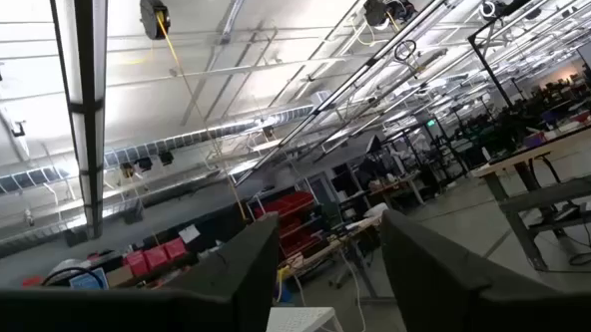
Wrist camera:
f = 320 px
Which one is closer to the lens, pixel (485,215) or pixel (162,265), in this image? pixel (162,265)
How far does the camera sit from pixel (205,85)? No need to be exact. 350 centimetres
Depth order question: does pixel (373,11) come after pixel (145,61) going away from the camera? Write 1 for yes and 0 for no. 1
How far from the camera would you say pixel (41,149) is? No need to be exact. 328 centimetres
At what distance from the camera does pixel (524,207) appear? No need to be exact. 226 centimetres
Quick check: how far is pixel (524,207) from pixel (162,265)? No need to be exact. 268 centimetres
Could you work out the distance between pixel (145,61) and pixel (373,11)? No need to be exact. 245 centimetres
